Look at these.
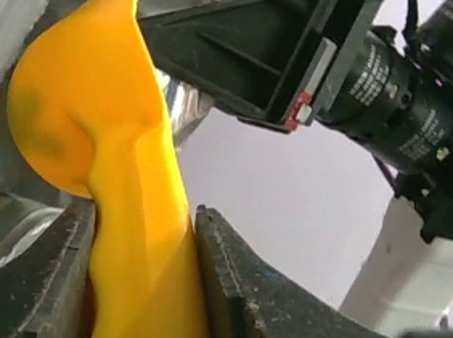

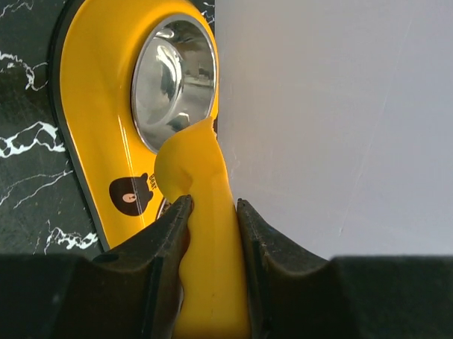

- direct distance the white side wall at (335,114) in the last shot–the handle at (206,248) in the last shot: 335 millimetres
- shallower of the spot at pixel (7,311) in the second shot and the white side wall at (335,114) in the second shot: The spot at pixel (7,311) in the second shot
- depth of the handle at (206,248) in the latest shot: 107 millimetres
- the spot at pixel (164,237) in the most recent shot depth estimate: 92 millimetres
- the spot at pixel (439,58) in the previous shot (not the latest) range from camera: 361 millimetres
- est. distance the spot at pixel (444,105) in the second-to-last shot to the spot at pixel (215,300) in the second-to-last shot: 301 millimetres
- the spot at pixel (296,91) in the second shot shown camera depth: 396 millimetres
